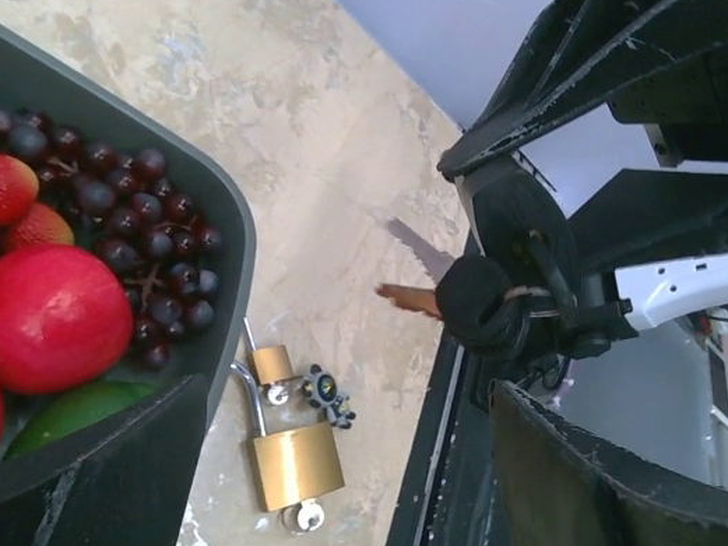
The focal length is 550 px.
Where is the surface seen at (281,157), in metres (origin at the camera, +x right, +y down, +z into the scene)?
(-0.073, -0.103, 0.492)

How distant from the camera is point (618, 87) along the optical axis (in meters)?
0.169

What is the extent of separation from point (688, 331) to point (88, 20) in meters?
0.973

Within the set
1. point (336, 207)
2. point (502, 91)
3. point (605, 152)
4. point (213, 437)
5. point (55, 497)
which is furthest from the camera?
point (605, 152)

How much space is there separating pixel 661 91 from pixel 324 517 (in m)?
0.345

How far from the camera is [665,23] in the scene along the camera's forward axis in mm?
153

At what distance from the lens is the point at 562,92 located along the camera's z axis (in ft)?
0.574

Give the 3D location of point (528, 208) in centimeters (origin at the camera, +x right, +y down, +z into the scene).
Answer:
(5.5, -2.1, 18.1)

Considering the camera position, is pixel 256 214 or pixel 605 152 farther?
pixel 605 152

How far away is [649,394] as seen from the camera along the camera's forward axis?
0.759 metres

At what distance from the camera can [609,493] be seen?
81 millimetres

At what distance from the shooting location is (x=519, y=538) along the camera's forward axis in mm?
121

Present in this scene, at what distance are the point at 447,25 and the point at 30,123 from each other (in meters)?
0.489

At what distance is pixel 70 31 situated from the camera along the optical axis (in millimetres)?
404

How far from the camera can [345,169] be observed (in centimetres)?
54.0

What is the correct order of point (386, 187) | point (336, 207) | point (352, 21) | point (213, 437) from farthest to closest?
1. point (352, 21)
2. point (386, 187)
3. point (336, 207)
4. point (213, 437)

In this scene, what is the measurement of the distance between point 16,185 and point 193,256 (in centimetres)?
10.4

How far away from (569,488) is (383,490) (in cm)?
36.9

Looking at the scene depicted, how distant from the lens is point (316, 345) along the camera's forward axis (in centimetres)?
44.5

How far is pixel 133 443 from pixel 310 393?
0.306m

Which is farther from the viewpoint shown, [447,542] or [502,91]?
[447,542]

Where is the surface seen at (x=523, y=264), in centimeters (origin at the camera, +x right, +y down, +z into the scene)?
(5.4, -0.3, 18.3)

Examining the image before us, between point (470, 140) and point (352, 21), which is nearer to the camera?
point (470, 140)
